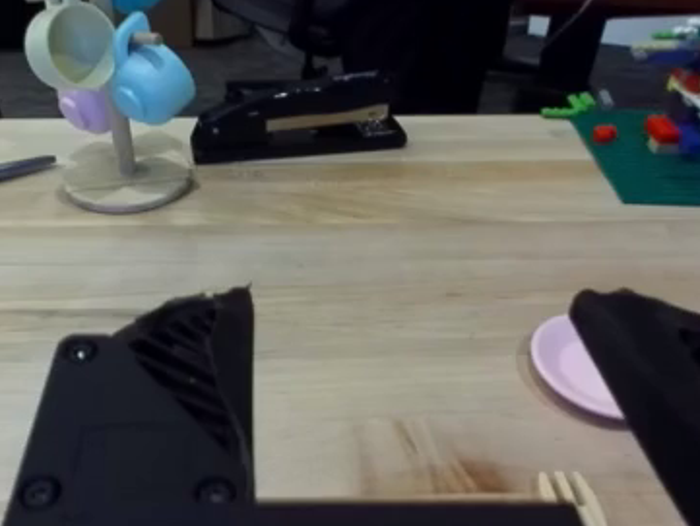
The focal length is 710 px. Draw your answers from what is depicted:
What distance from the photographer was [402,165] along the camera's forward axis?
1.946 feet

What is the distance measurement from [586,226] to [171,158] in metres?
0.32

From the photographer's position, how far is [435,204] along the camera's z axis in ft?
1.80

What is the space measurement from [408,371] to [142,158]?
28.6cm

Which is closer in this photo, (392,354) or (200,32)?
(392,354)

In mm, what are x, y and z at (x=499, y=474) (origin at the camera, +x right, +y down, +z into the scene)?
(71, 103, 358)

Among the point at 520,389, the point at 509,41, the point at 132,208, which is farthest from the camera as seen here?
the point at 509,41

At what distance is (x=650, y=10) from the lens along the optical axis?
138.9 cm

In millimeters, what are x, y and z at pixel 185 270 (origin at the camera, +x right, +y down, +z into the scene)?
(-110, 5, 460)

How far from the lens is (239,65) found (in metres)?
2.69

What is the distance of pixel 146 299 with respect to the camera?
0.43 m

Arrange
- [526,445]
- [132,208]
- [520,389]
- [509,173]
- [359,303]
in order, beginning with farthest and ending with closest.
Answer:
[509,173] → [132,208] → [359,303] → [520,389] → [526,445]

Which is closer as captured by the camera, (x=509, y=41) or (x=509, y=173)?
(x=509, y=173)

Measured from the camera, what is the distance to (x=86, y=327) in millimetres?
409

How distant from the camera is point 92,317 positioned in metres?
0.42

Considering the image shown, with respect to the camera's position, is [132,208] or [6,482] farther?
[132,208]

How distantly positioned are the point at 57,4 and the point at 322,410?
11.88 inches

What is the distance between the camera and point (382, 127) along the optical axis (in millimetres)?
616

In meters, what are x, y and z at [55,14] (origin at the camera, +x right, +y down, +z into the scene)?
(-0.184, -0.156, 0.421)

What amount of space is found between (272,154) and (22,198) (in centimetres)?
20.3

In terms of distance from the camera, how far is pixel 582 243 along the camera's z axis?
52.2 centimetres

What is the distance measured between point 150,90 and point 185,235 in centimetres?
10.3

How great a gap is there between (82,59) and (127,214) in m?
0.12
